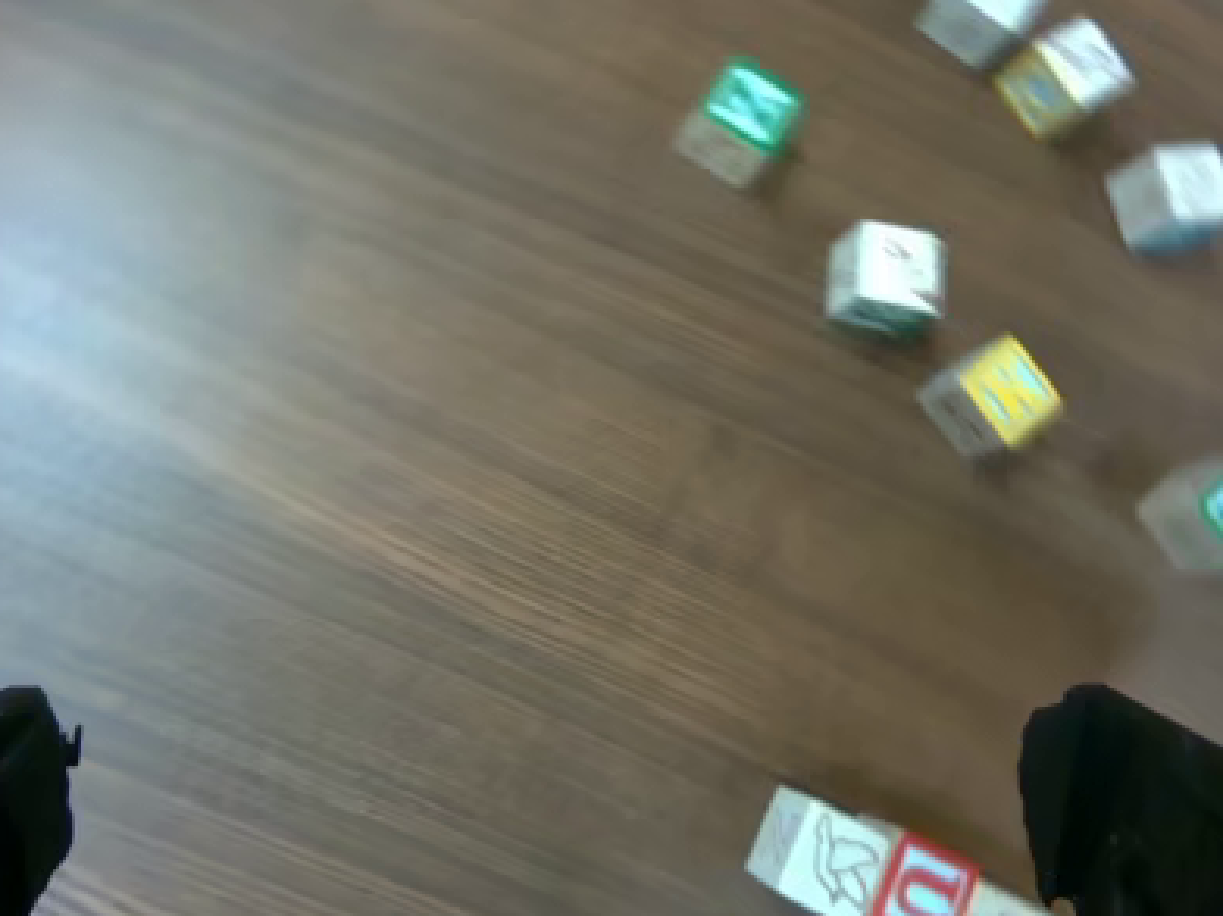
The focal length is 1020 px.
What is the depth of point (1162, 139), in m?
0.438
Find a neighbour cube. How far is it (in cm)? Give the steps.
Location: (736, 129)
Opposite edges: (709, 170), (777, 80)
Apparent size = sqrt((777 - 709)^2 + (170 - 80)^2) = 113 px
Real size ≈ 4.0 cm
Depth = focal length * real size / apparent size = 1020 * 4.0 / 113 = 36.1 cm
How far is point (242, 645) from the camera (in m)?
0.325
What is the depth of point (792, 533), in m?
0.367
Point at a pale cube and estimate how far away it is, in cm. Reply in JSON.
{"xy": [986, 4], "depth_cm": 40.1}
